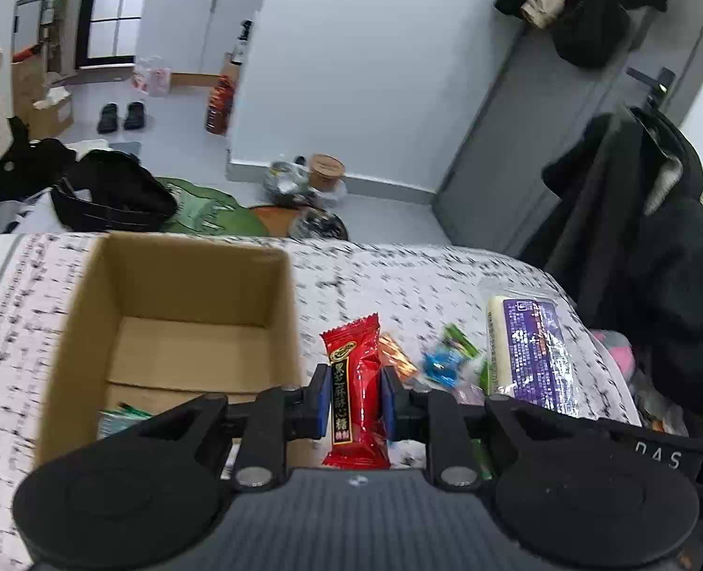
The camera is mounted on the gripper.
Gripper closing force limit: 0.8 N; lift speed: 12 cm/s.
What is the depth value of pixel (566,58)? 30.4 in.
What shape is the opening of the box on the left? Roughly rectangular
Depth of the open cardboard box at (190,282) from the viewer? 10.4 in.
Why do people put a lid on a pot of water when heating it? A lid traps heat and steam, so the water boils sooner.
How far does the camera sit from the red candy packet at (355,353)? 5.7 in.
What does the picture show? A black gripper holds a wrapped snack over a patterned surface with an open box and other packets, in a cluttered room.
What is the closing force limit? The gripper closing force limit is 0.8 N.
